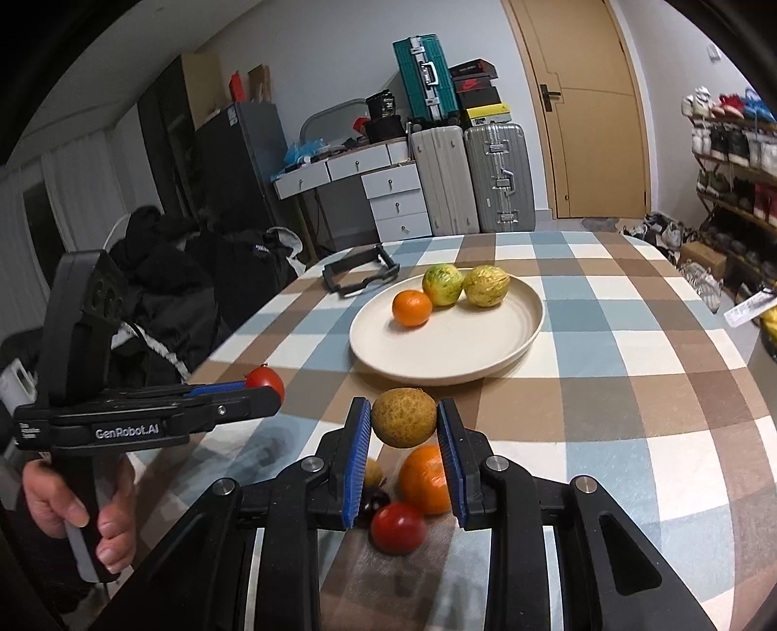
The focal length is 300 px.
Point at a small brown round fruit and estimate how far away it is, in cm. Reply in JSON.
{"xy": [404, 418], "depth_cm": 11.6}
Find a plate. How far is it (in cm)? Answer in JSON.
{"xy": [486, 350], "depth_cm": 31.4}
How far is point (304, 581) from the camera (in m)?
0.043
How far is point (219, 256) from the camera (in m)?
0.820
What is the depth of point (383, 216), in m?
2.102
